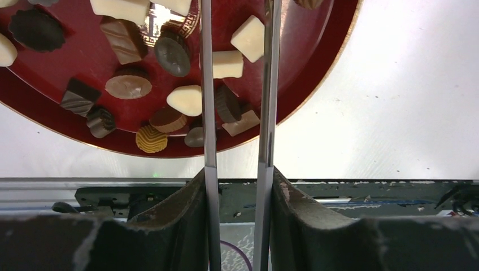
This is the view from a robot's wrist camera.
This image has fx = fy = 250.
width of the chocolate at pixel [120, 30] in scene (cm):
2.4
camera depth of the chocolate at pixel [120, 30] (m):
0.177
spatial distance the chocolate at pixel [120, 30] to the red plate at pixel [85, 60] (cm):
5.5
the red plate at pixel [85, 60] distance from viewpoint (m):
0.206
